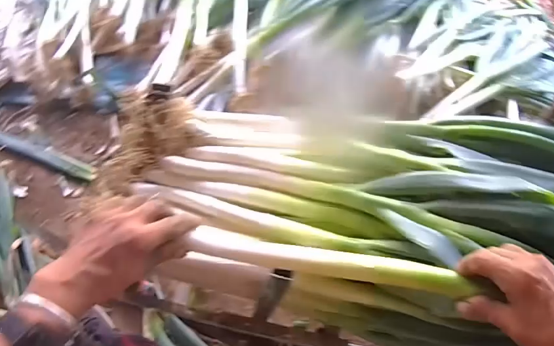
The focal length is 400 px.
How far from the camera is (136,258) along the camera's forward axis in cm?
32.3

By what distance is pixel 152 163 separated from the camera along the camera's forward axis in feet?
1.922

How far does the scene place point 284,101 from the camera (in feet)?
3.375

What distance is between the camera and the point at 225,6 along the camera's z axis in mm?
1129

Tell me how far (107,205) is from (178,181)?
8.23 inches

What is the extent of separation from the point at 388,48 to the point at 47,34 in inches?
40.69

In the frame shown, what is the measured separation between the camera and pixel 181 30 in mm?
1085

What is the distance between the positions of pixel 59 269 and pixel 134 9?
1039mm

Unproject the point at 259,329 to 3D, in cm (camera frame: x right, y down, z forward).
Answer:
(-2.7, 24.8, 60.7)

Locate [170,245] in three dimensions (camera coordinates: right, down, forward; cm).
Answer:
(-9.9, 6.6, 36.0)

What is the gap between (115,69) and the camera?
3.446ft

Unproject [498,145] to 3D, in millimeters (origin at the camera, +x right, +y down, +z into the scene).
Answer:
(304, -45, 497)

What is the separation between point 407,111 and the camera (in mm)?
1049

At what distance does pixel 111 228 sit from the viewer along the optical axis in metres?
0.328

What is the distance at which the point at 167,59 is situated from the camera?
3.377ft
